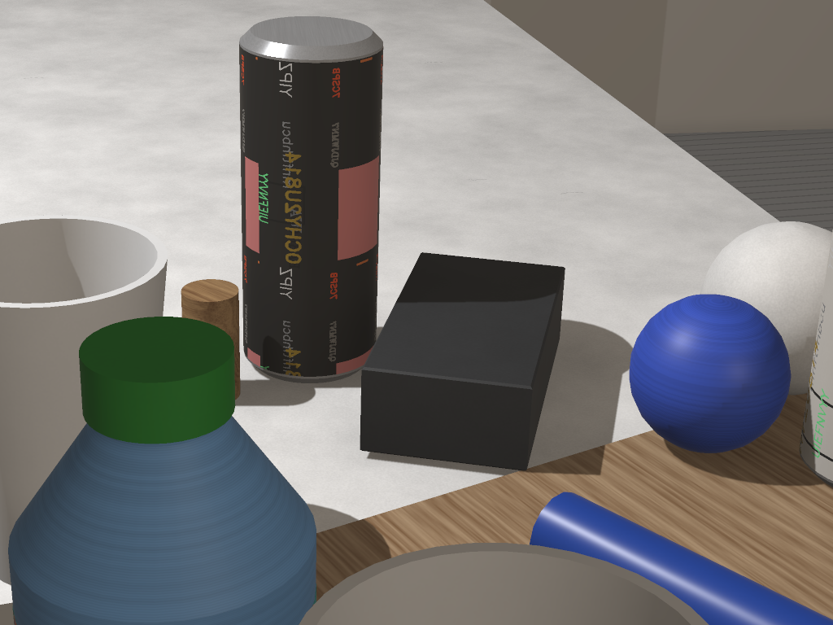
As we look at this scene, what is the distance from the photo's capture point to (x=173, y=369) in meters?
0.293

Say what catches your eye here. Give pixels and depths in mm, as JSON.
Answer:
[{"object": "bottle", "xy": [163, 497], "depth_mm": 294}, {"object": "can", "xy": [310, 195], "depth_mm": 564}]

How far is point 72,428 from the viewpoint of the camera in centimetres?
43.9

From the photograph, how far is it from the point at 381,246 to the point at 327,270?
0.517ft

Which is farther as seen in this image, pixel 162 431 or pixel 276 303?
pixel 276 303

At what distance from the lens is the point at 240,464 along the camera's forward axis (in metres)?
0.304

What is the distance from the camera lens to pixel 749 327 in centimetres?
52.8

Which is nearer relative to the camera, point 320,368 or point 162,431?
point 162,431

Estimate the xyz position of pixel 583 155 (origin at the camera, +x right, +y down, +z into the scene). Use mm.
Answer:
(95, -89, 869)

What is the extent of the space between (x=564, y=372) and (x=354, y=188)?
4.64 inches

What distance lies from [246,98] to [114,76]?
1.468ft

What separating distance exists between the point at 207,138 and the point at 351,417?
1.124 feet

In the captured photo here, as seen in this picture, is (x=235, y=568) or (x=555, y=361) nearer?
(x=235, y=568)

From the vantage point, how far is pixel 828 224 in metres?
3.493

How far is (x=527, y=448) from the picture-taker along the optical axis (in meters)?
0.534

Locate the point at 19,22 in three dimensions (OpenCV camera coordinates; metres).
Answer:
(-0.285, -0.208, 1.105)

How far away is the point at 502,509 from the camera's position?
1.688 ft

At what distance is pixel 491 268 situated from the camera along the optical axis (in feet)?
2.029
